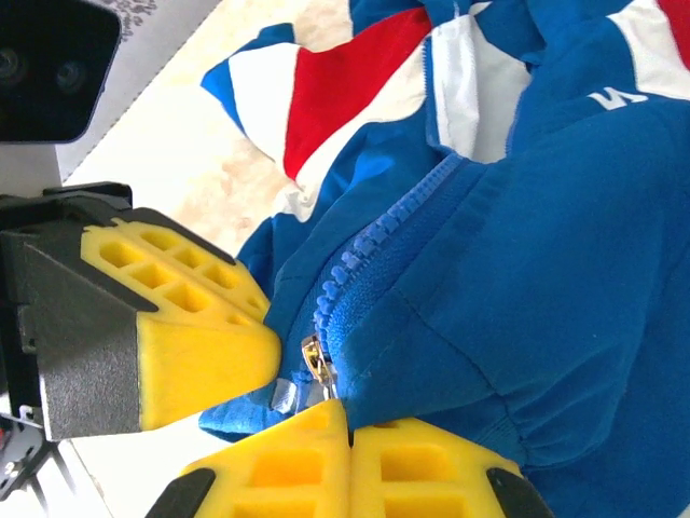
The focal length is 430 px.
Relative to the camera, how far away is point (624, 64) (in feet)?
0.938

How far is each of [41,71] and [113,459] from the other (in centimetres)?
36.0

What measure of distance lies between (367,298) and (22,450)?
1.590 ft

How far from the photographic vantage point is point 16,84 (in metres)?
0.108

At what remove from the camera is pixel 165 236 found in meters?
0.136

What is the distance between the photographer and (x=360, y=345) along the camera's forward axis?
8.3 cm

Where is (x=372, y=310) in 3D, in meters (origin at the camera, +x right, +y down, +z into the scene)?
(0.005, 0.009, 0.085)

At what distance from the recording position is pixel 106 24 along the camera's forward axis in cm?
12.2

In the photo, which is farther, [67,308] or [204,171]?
[204,171]

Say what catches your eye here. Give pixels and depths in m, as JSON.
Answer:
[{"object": "slider", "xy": [315, 362], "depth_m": 0.100}]

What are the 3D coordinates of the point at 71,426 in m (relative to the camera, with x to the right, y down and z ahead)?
(-0.075, 0.045, 0.115)

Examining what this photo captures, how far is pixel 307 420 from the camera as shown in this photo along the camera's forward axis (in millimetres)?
80

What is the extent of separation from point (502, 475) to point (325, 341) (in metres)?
0.043

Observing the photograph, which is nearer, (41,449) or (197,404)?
(197,404)

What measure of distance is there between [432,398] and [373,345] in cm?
1.5

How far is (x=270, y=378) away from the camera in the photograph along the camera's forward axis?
0.123 metres

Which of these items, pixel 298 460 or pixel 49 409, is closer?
pixel 298 460

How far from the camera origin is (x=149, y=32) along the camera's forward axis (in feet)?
2.273
